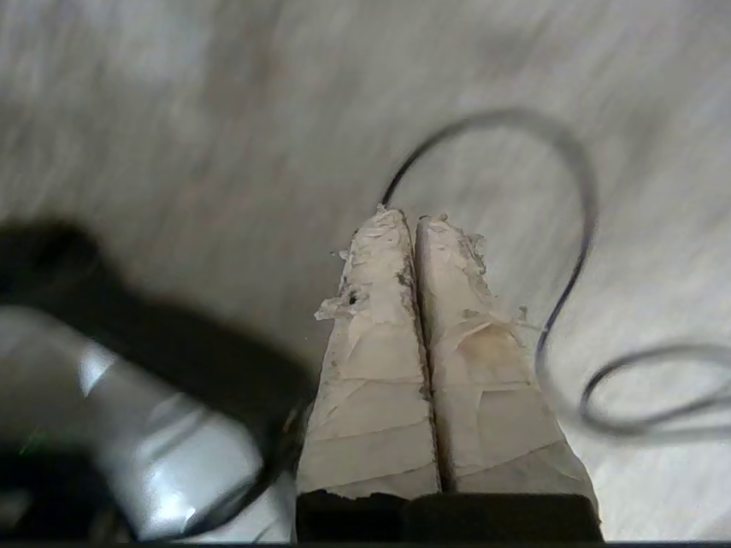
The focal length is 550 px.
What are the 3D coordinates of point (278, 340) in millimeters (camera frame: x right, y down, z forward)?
(-94, 72, 592)

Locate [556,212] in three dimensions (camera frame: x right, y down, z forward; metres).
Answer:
(0.188, -0.061, 0.540)

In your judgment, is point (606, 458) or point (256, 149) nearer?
point (256, 149)

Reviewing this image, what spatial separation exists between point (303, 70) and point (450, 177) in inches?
6.77

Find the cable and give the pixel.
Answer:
[586,233]

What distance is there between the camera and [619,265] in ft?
1.824

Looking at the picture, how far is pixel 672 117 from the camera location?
50.9cm

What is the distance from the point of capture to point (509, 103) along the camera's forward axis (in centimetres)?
50.9

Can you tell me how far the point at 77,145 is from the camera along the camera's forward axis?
20.93 inches

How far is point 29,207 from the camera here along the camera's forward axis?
0.553 metres

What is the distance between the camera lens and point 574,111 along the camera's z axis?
509mm

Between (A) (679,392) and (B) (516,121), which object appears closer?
(B) (516,121)

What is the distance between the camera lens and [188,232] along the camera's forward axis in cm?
55.7

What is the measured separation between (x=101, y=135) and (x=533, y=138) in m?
0.416

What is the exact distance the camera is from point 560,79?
50.1cm

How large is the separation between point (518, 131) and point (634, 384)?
30.8cm

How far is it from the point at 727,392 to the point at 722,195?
225 mm
